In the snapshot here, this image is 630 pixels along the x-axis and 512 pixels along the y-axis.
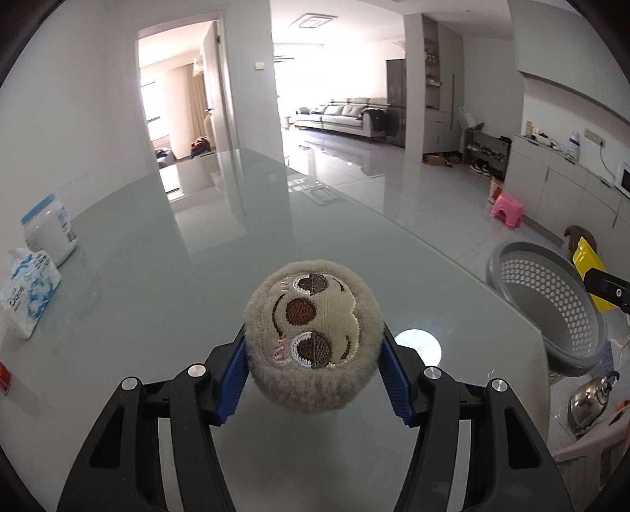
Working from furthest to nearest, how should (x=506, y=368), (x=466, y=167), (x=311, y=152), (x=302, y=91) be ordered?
(x=302, y=91)
(x=311, y=152)
(x=466, y=167)
(x=506, y=368)

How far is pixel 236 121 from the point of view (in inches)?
70.00

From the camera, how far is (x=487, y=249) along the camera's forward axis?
146.0 centimetres

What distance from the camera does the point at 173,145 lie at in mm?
4391

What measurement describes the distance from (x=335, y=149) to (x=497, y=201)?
275.7 cm

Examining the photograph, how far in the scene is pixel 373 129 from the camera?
12.775ft

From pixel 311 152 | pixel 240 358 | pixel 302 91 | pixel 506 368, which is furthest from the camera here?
pixel 302 91

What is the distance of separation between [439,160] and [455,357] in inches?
144.01

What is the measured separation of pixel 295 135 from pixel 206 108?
224.3 centimetres

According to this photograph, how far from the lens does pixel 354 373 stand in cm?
8.6

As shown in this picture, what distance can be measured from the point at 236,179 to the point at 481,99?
420.1 centimetres

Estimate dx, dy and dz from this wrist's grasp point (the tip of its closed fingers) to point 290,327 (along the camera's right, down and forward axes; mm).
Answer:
(-10, -9, -34)

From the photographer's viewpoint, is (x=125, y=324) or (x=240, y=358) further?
(x=125, y=324)

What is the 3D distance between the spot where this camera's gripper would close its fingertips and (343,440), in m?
0.09

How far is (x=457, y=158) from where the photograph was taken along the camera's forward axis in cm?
313.5

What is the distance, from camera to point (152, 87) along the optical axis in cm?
336.1

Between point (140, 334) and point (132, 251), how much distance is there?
0.21 meters

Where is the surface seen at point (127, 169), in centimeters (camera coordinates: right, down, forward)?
(-155.0, -77.9, 143.4)

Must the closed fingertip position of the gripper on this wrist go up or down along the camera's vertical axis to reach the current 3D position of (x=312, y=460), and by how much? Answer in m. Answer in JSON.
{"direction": "down", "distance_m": 0.097}

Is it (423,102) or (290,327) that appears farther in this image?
(423,102)

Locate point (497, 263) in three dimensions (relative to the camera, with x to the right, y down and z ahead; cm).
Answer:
(26.8, -0.1, 28.3)

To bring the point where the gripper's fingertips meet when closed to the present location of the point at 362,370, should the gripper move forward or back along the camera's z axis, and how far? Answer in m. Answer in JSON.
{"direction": "back", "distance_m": 0.043}

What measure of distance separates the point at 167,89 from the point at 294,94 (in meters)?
3.37

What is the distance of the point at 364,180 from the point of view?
2538mm

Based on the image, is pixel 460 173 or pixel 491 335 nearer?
pixel 491 335

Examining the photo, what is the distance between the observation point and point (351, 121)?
13.902 ft

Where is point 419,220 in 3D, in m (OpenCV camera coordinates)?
(0.845, -0.349, 1.816)
